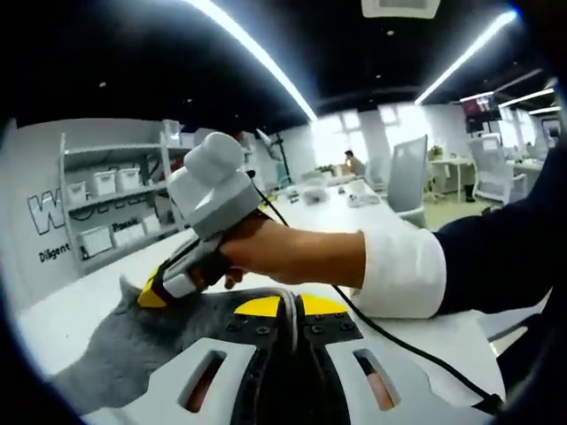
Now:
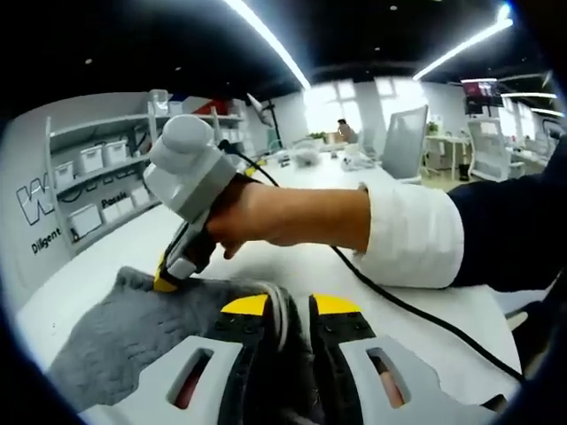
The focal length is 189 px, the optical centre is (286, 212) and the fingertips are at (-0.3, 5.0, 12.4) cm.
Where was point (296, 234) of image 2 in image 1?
[300, 273]
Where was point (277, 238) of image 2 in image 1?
[283, 276]
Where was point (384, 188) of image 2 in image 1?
[377, 231]
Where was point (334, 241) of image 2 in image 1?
[334, 280]
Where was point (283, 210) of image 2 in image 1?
[290, 249]
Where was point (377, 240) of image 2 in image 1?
[371, 276]
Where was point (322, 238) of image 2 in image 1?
[323, 277]
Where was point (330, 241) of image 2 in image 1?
[331, 280]
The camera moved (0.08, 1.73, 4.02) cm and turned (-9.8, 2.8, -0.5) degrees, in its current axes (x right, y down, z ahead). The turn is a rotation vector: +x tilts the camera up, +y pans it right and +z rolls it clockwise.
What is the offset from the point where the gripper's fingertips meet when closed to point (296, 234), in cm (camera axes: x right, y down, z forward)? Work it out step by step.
Match in image 1: (300, 273)
Lens distortion: small
With the camera's turn undone = (300, 273) rotated by (9.8, -2.8, 0.5) degrees = (290, 239)
Shift in x = 290 - 296 = -6 px, too small to triangulate
Depth ≈ 15.7 cm
Right of the camera = (x - centre x) × depth / focal length = (296 - 286) × 15.7 / 189 = 0.8 cm
Down from the camera = (y - centre y) × depth / focal length = (234 - 212) × 15.7 / 189 = 1.8 cm
Offset = (right, down, depth) - fingertips = (0.8, 1.8, 15.7) - (-0.3, 5.0, 12.4) = (1.1, -3.2, 3.3) cm
Between the fingers? no
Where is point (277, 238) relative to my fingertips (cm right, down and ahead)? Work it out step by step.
Match in image 1: (283, 276)
Lens distortion: small
With the camera's turn undone = (283, 276) rotated by (9.8, -2.8, 0.5) degrees = (274, 242)
Shift in y = 242 - 238 = 4 px, too small to triangulate
Depth ≈ 16.1 cm
Right of the camera = (x - centre x) × depth / focal length = (277 - 286) × 16.1 / 189 = -0.8 cm
Down from the camera = (y - centre y) × depth / focal length = (238 - 212) × 16.1 / 189 = 2.2 cm
Offset = (right, down, depth) - fingertips = (-0.8, 2.2, 16.1) - (-0.3, 5.0, 12.4) = (-0.5, -2.8, 3.7) cm
Between the fingers? no
